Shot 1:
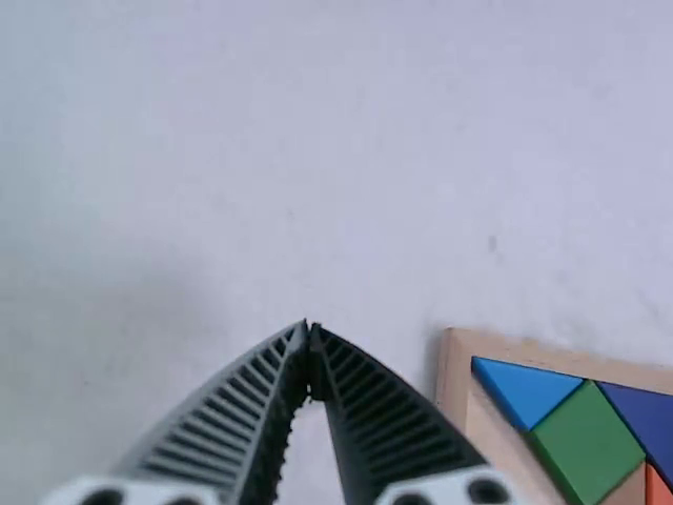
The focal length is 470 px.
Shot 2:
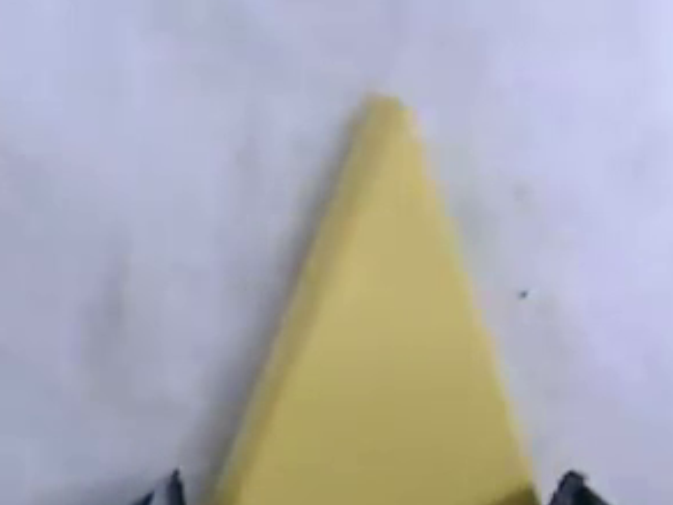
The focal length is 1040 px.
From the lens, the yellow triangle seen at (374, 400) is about 11.0 centimeters away.
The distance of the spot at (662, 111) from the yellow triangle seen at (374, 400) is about 4.2 centimeters.
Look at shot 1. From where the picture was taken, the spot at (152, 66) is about 20.8 centimeters away.
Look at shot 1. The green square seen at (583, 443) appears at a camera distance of 18.1 centimeters.
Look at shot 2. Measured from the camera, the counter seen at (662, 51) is 11.1 centimeters away.
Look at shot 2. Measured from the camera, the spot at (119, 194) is 10.6 centimeters away.
